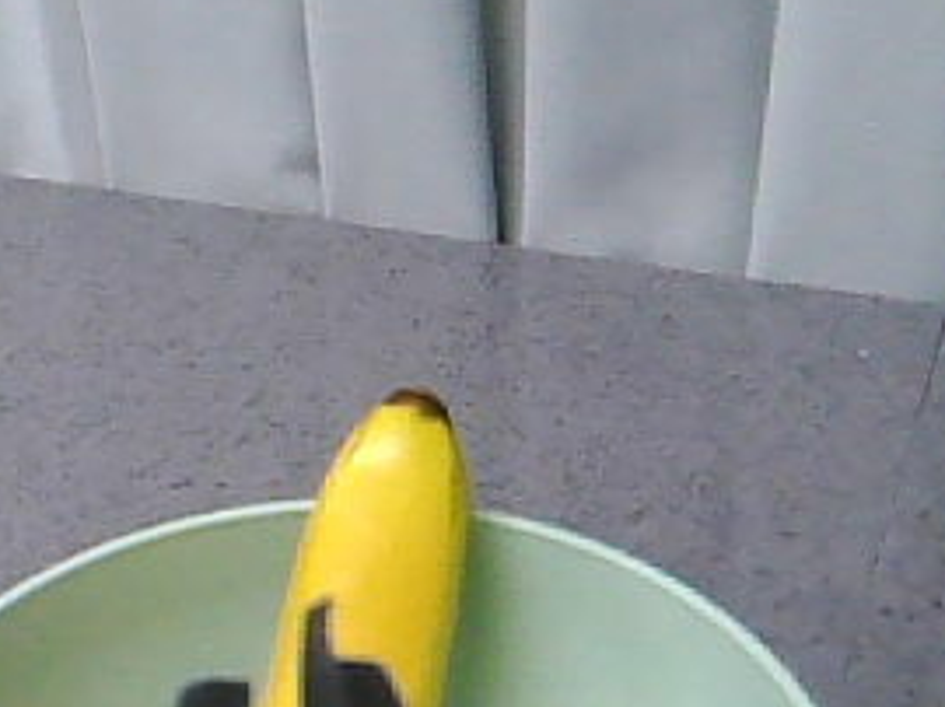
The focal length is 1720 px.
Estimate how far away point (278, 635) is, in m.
0.42
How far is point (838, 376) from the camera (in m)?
0.65
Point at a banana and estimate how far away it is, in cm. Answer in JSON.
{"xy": [390, 523], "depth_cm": 38.7}
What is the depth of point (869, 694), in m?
0.50
